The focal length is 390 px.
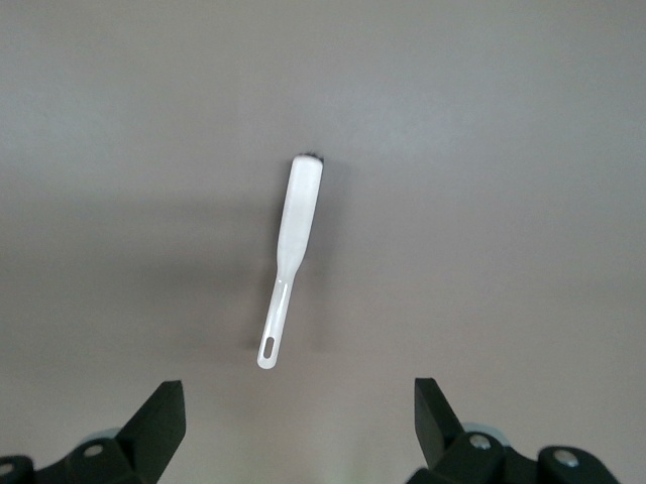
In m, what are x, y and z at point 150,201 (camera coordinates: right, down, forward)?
(-0.245, -0.060, 0.547)

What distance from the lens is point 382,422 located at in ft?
2.018

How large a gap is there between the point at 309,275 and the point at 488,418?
36.5 cm

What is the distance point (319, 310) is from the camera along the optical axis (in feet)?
1.893

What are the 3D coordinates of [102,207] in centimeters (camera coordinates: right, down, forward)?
(-31.6, -5.2, 54.9)

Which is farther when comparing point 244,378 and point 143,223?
point 244,378

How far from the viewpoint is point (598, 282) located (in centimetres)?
56.3

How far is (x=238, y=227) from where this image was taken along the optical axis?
553 millimetres

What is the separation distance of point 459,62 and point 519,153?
14.6 centimetres

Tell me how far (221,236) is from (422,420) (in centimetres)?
45.4

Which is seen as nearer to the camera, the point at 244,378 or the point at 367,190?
the point at 367,190

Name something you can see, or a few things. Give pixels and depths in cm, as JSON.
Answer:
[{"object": "brush", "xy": [298, 227], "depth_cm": 50.6}]

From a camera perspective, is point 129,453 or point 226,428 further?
point 226,428

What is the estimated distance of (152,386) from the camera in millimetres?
607

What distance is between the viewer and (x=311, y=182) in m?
0.494

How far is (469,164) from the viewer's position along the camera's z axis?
0.530 meters

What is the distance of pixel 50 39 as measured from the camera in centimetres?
50.2

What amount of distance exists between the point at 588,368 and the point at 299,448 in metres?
0.468
